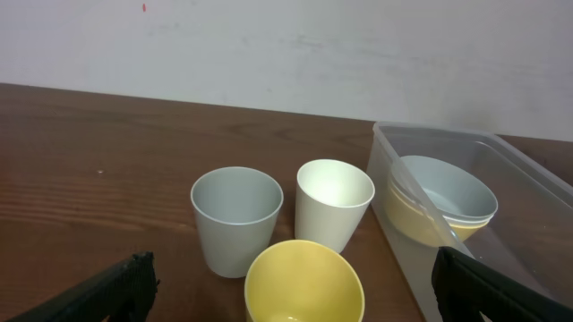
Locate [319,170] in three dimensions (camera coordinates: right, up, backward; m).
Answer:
(0.032, -0.009, -0.314)

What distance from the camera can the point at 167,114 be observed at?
0.536 meters

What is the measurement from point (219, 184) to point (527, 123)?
70.8cm

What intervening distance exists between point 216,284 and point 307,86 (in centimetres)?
42.1

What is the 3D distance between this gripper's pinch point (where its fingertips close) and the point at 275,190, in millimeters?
169

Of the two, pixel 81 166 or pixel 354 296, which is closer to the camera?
pixel 354 296

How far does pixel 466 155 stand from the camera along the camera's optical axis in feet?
1.315

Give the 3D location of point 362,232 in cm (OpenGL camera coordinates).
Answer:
(8.8, -8.5, -34.9)

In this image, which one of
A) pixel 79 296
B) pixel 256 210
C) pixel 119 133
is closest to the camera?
pixel 79 296

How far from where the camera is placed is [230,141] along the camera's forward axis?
1.586 feet

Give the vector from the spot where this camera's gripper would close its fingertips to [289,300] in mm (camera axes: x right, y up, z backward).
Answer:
(1, -78, -137)

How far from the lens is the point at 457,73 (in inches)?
22.55

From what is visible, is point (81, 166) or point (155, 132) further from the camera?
point (155, 132)

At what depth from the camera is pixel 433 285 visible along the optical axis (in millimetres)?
81

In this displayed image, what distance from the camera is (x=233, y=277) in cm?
27.3

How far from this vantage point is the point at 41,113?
1.572 ft

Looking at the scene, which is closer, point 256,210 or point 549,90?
point 256,210

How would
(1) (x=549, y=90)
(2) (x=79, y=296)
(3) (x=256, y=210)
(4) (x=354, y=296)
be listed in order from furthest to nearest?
1. (1) (x=549, y=90)
2. (3) (x=256, y=210)
3. (4) (x=354, y=296)
4. (2) (x=79, y=296)

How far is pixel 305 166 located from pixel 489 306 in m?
0.242

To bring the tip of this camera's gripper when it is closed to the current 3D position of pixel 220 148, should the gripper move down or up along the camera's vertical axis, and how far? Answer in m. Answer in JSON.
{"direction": "up", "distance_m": 0.054}

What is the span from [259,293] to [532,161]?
0.355m

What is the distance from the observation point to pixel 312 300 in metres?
0.228

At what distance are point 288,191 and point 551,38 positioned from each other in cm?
58.1

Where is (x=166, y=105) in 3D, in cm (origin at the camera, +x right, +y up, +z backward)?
(-23.8, 10.8, -56.0)

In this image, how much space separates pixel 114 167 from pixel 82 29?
29.9cm

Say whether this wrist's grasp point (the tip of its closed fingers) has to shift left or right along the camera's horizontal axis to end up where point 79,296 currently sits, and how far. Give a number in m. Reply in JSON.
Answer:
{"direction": "left", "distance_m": 0.046}

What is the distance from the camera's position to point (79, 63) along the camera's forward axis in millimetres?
538
